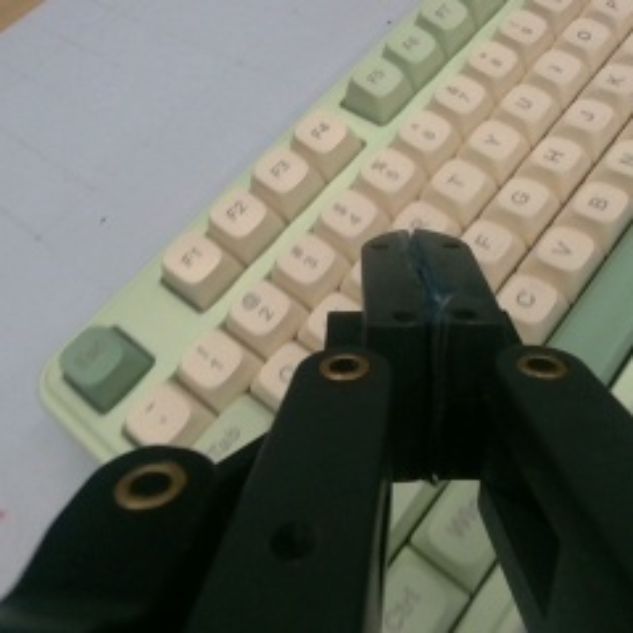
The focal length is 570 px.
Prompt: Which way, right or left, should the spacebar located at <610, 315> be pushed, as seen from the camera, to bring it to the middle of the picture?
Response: left

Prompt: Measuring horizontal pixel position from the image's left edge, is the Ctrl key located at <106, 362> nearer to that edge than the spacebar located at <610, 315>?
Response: yes

